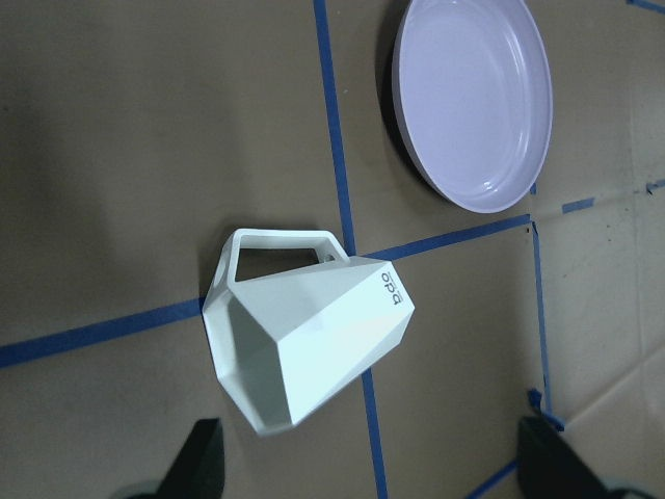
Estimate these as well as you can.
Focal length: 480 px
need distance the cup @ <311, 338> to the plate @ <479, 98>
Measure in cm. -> approx 28.5 cm
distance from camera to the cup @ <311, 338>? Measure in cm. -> 24.1 cm from the camera.
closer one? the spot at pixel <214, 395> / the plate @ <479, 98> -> The nearer one is the spot at pixel <214, 395>.
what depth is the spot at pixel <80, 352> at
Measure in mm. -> Maybe 242 mm.
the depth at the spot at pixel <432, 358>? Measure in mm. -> Estimated at 400 mm.
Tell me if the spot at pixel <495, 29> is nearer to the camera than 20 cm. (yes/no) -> No
